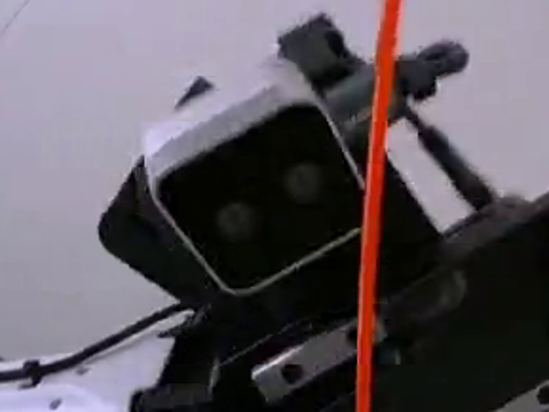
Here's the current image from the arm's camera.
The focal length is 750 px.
In camera coordinates, the spot at pixel <128, 73> has a depth of 32.4 inches.
Between the spot at pixel <154, 48> and the spot at pixel <244, 361>, the one that lies farther from the camera is the spot at pixel <154, 48>.
Between the spot at pixel <65, 219> and the spot at pixel <244, 361>, the distance is 26.9 inches.
